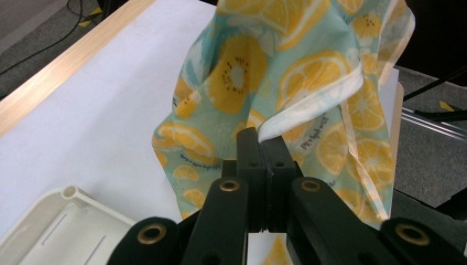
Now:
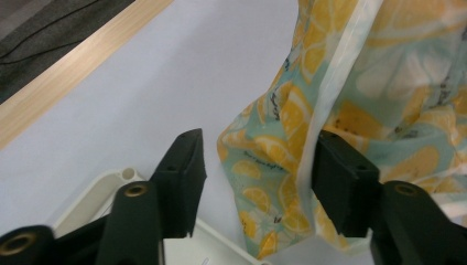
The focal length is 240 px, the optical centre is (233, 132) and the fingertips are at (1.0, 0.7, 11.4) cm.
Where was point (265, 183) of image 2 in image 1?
[202, 184]
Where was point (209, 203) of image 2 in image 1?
[156, 211]
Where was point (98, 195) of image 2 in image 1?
[41, 218]
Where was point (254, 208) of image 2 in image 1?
[194, 207]
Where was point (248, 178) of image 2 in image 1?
[187, 181]
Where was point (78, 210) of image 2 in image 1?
[19, 233]
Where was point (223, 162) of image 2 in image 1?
[164, 169]
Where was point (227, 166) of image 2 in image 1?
[169, 171]
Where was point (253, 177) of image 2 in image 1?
[192, 179]
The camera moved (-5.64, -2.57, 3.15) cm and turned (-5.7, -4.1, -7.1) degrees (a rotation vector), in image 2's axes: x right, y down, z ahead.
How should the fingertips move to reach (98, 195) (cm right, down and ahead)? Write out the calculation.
Match in image 1: (41, 218)
Lens distortion: small
Without the rotation = (41, 218) rotated by (5.7, 4.1, 7.1) degrees = (65, 167)
Parallax in x = 65 - 98 = -33 px
Pixels from centre = 65 - 233 = -168 px
Depth = (focal length · move right - pixels from centre · move ahead) / parallax = (240 · (-5.64) - (-168) · 3.15) / (-33) = (-1353.6 - (-529.2)) / (-33) = -824.4 / (-33) = 25.0 cm
Right of the camera ≈ -14.3 cm
Down from the camera ≈ 6.6 cm
From the fingertips = (right, down, depth) - fingertips = (-14.3, 6.6, 25.0) - (1.0, 0.7, 11.4) = (-15.3, 5.9, 13.6) cm
If I closed now, would that point be between the fingertips? no
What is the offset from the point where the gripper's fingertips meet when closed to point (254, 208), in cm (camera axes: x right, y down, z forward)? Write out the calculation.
Match in image 1: (194, 207)
Lens distortion: small
Without the rotation = (194, 207) rotated by (5.7, 4.1, 7.1) degrees = (205, 177)
Parallax in x = 205 - 254 = -49 px
Pixels from centre = 205 - 233 = -28 px
Depth = (focal length · move right - pixels from centre · move ahead) / parallax = (240 · (-5.64) - (-28) · 3.15) / (-49) = (-1353.6 - (-88.2)) / (-49) = -1265.4 / (-49) = 25.8 cm
Right of the camera = (x - centre x) · depth / focal length = (254 - 233) · 25.8 / 240 = 2.3 cm
Down from the camera = (y - centre y) · depth / focal length = (208 - 132) · 25.8 / 240 = 8.2 cm
From the fingertips = (right, down, depth) - fingertips = (2.3, 8.2, 25.8) - (1.0, 0.7, 11.4) = (1.3, 7.5, 14.4) cm
If I closed now, would that point be between the fingertips? no
